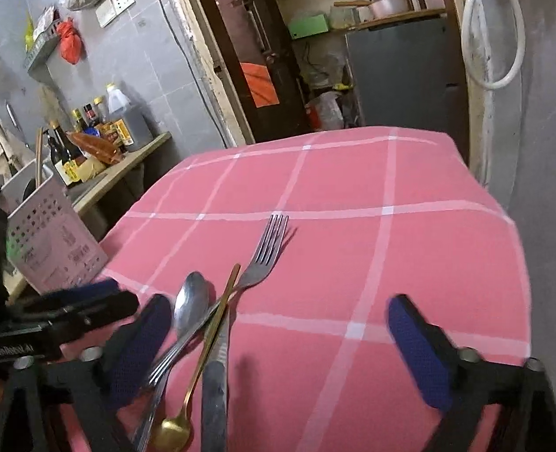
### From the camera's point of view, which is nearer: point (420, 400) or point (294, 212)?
Point (420, 400)

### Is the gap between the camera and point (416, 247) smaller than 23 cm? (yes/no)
Yes

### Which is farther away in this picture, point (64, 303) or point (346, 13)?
Point (346, 13)

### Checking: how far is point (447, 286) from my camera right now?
Approximately 12.9 cm

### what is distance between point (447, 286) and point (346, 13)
Approximately 189.9 cm

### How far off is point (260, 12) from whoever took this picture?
Approximately 114.3 cm

